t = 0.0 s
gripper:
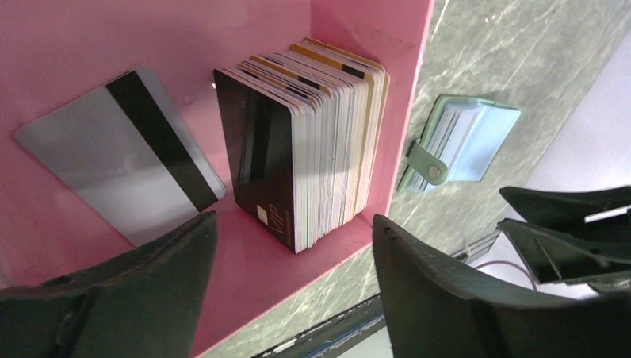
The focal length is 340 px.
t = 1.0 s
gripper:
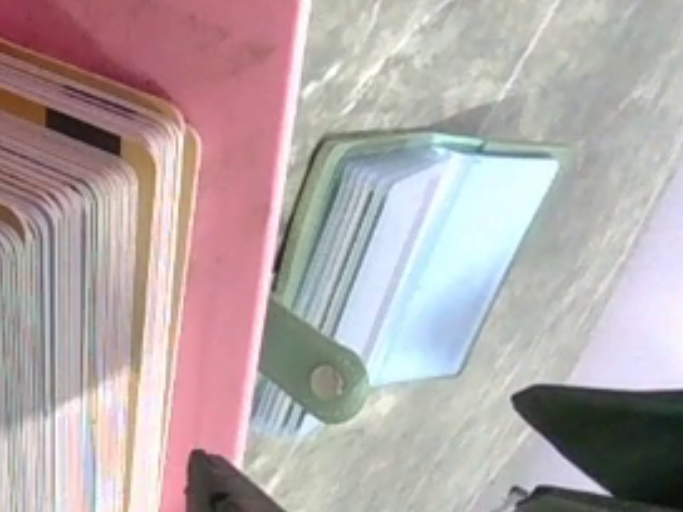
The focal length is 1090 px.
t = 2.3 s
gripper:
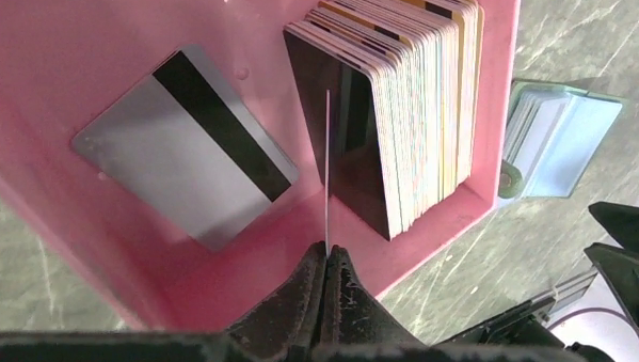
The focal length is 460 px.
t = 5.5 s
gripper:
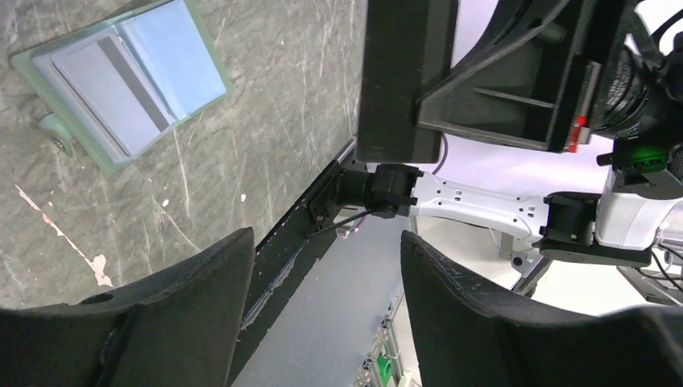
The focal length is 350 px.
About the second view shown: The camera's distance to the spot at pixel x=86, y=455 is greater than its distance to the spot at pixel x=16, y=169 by 0.022 metres.
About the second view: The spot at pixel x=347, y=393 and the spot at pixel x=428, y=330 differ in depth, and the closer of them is the spot at pixel x=347, y=393.
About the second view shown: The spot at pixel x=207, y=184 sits 0.160 metres from the camera.
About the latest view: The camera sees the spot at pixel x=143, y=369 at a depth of 0.067 metres.
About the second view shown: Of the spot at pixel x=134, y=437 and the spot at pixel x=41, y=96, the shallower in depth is the spot at pixel x=41, y=96.
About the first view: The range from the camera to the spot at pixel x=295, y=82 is 0.144 metres.
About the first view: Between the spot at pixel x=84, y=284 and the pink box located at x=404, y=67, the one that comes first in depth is the spot at pixel x=84, y=284.
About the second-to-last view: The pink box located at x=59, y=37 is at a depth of 0.140 metres.
